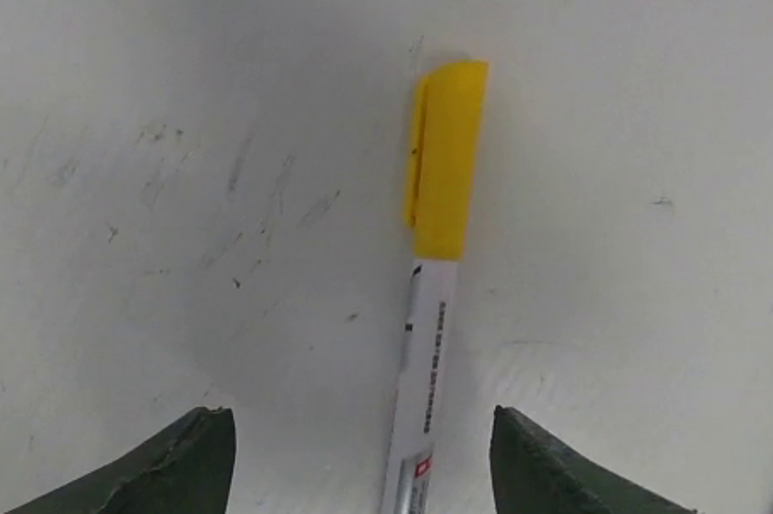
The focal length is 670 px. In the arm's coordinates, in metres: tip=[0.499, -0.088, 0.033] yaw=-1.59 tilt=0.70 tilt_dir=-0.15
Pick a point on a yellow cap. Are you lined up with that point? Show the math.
Yellow cap: pixel (450, 96)
Going straight down, the gripper lands at: (354, 407)
Offset right in the picture ≈ 0.020 m
Offset up in the picture ≈ 0.070 m
Picture right, in the arm's axes = (cos(yaw), sin(yaw)) = (cos(-1.59), sin(-1.59)) = (-0.019, -1.000)
Picture up, in the arm's axes = (-sin(yaw), cos(yaw)) = (1.000, -0.019)
Move = offset right × picture right + offset up × picture up = 0.020 × (-0.019, -1.000) + 0.070 × (1.000, -0.019) = (0.070, -0.021) m
Goal = tip + move = (0.499, -0.088) + (0.070, -0.021) = (0.569, -0.109) m
Length of the move = √(0.070² + (-0.021)²) = 0.073 m
Lined up (within 0.02 m)? 0.073 ≥ 0.02, so no
